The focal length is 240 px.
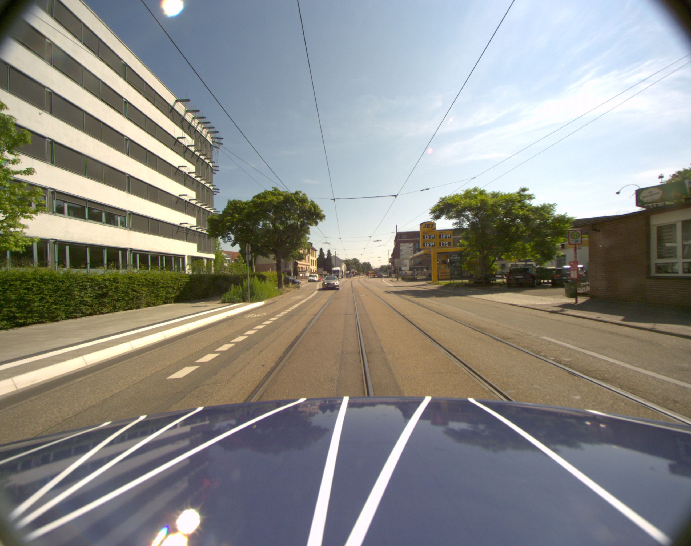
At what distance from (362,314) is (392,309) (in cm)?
183

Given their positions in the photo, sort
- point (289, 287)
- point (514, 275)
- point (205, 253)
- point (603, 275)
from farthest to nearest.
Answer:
point (205, 253) > point (289, 287) > point (514, 275) > point (603, 275)

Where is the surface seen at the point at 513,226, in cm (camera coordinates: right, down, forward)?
(1572, -464, 2285)

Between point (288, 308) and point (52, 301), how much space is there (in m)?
8.22

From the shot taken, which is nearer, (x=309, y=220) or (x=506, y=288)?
(x=506, y=288)

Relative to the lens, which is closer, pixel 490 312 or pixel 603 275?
pixel 490 312

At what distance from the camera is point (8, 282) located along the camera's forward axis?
23.4ft

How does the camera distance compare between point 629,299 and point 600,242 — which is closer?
point 629,299

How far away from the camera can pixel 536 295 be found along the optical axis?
46.9ft

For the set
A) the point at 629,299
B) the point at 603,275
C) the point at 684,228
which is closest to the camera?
the point at 684,228

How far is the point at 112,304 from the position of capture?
1050 cm

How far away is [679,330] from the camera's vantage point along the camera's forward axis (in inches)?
243

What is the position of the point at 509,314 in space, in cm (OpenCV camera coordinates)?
(618, 147, 924)

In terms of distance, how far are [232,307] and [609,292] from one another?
17.4 m

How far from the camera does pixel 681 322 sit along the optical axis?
22.6 feet

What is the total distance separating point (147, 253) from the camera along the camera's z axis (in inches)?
854

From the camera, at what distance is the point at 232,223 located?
18344 millimetres

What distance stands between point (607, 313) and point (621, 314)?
303mm

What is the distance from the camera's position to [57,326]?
8.43 metres

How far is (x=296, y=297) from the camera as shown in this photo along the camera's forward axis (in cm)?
1885

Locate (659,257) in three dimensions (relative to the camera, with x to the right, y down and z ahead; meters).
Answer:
(11.47, -0.65, 8.88)

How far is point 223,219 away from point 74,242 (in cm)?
906

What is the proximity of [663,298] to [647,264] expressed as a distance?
131 centimetres
